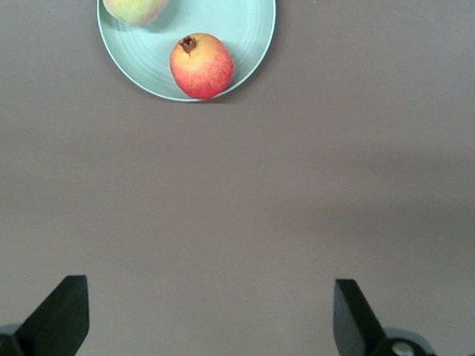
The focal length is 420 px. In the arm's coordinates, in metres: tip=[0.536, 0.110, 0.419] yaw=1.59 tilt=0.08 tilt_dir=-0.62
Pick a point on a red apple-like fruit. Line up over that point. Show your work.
Red apple-like fruit: pixel (203, 65)
Going straight down, the gripper lands at: (245, 122)
Gap right in the image ~ -0.046 m
Gap up in the image ~ 0.080 m
Image right, in the arm's axes = (cos(yaw), sin(yaw)) = (cos(1.59), sin(1.59)) = (-0.019, 1.000)
Image up, in the arm's axes = (-sin(yaw), cos(yaw)) = (-1.000, -0.019)
Move = gap right * image right + gap up * image up = -0.046 * (-0.019, 1.000) + 0.080 * (-1.000, -0.019) = (-0.079, -0.048) m
Target = tip + move = (0.536, 0.110) + (-0.079, -0.048) = (0.457, 0.062) m
Distance to move = sqrt((-0.079)**2 + (-0.048)**2) = 0.092 m
Lined up to begin with (within 0.02 m)? 0.092 >= 0.02, so no
